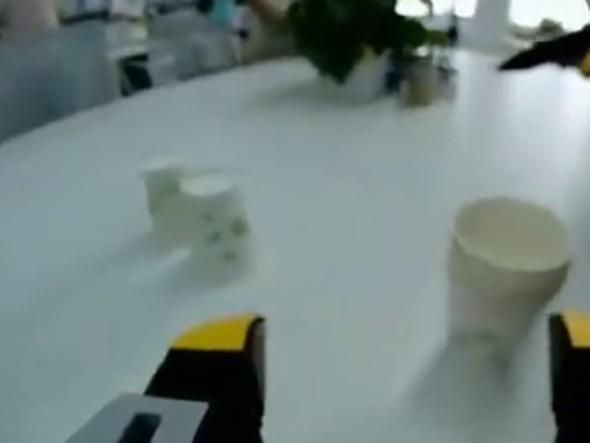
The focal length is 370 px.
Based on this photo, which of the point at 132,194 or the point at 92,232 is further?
the point at 132,194

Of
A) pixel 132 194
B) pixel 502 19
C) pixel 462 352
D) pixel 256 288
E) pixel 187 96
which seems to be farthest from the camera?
pixel 502 19

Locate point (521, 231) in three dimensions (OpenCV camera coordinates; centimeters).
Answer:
(12.7, 0.9, 18.1)

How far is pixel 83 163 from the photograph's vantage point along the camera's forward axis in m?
0.593

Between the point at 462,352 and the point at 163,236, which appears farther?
the point at 163,236

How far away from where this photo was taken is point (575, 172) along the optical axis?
17.33 inches

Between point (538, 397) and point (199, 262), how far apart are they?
0.279 meters

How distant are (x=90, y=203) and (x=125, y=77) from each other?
8.346ft

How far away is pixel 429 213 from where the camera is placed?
39.3cm

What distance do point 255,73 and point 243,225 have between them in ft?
3.246

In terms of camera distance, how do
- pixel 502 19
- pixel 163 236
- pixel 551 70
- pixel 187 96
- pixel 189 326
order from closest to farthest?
pixel 189 326
pixel 163 236
pixel 187 96
pixel 551 70
pixel 502 19

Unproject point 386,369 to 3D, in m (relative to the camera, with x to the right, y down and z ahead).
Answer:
(0.057, 0.105, 0.238)

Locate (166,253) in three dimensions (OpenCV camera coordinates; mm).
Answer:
(-136, 36, 371)

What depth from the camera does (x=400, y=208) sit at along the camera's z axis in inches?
16.13

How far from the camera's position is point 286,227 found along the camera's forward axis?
0.398m

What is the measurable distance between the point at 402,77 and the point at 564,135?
15.17 inches

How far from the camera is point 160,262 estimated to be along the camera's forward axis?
1.178 feet

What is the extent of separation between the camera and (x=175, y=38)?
2.375 m

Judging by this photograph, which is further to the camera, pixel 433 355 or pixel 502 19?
pixel 502 19

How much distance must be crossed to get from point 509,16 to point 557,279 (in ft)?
18.628

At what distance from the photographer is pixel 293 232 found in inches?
15.33

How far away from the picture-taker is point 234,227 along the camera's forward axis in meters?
0.312

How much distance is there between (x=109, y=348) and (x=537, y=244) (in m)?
0.318
